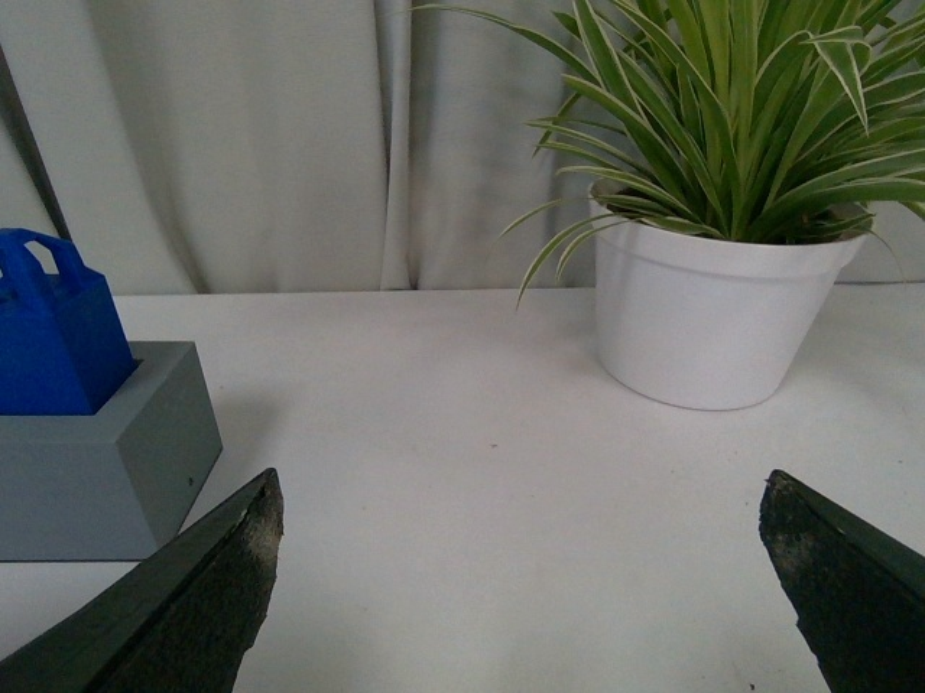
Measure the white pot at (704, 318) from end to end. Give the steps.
Physical size ≈ 14.2 cm
Opposite edges: (596, 312), (809, 324)
Apparent size = √((809 − 596)² + (324 − 312)²) = 213 px
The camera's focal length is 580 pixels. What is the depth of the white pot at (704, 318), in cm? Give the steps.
Depth = focal length × physical size ÷ apparent size = 580 × 14.2 ÷ 213 = 38.7 cm
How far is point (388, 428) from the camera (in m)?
0.398
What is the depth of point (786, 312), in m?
0.363
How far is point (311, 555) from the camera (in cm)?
30.3
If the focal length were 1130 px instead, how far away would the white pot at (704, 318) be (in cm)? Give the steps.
Depth = focal length × physical size ÷ apparent size = 1130 × 14.2 ÷ 213 = 75.3 cm
